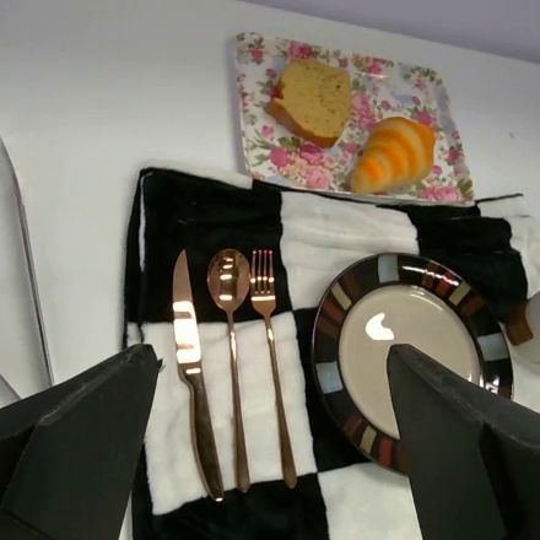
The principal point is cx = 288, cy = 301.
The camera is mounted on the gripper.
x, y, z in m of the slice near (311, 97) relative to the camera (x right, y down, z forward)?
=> (0.026, -0.231, 0.542)
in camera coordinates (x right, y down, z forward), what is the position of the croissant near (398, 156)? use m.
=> (0.120, -0.158, 0.523)
